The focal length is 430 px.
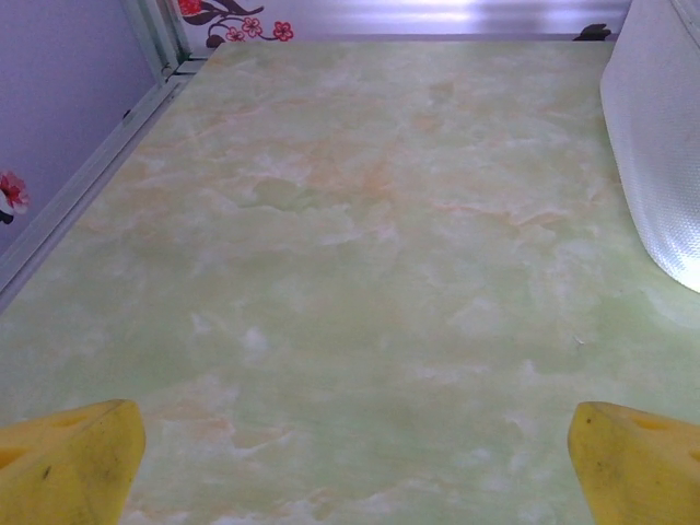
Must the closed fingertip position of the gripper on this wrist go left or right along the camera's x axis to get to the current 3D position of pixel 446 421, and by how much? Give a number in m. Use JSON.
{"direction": "right", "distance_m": 0.035}

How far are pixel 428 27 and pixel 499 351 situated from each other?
33.1cm

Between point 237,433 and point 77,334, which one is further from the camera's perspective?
point 77,334

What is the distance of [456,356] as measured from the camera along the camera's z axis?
179mm

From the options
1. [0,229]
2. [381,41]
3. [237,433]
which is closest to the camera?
[237,433]

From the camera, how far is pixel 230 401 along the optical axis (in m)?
0.17

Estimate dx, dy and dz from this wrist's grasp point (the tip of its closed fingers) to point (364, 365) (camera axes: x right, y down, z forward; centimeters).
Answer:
(0.5, 1.3, 8.4)

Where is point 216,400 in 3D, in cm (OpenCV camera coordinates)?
(-5.4, 5.6, 17.4)

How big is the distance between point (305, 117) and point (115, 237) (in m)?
0.15

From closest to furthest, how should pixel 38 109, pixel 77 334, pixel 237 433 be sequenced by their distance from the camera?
pixel 237 433
pixel 77 334
pixel 38 109

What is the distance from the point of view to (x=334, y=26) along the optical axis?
16.02 inches

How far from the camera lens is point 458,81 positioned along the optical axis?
0.33 metres

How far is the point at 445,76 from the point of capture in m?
0.34

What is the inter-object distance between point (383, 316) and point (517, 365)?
0.06 m

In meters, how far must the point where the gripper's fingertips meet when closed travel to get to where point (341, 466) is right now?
0.07

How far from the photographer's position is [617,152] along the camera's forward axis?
244 mm

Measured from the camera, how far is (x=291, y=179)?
0.27 m

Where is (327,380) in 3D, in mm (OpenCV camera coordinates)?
(-9, 48, 176)

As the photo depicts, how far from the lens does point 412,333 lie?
7.39 inches

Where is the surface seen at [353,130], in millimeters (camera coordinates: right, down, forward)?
(3, -90, 295)

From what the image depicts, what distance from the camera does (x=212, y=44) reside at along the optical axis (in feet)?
1.44

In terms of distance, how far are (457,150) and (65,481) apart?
10.04 inches

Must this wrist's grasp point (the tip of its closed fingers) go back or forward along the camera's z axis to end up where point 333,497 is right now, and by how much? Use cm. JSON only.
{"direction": "forward", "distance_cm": 5.2}

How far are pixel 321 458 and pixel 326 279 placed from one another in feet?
0.28

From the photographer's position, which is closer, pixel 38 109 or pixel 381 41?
pixel 38 109

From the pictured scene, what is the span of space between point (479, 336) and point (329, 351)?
6.5 centimetres
